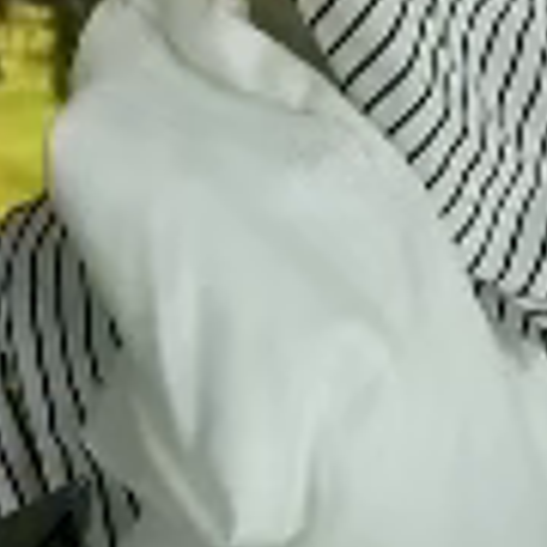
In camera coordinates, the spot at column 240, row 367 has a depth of 24.0 centimetres.
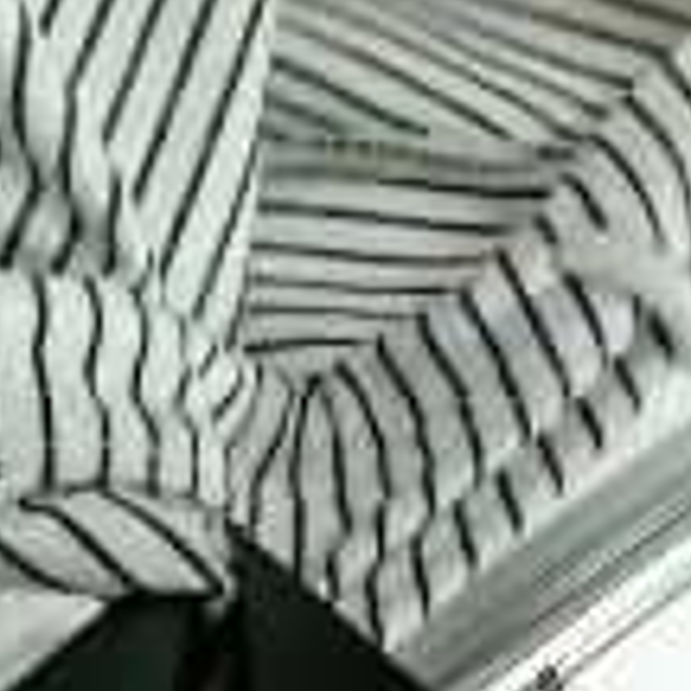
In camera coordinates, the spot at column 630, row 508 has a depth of 36.6 centimetres.
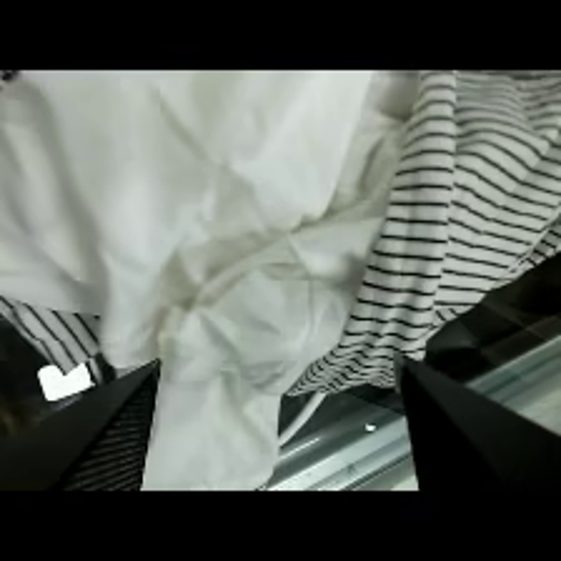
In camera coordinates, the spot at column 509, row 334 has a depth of 39.8 centimetres.
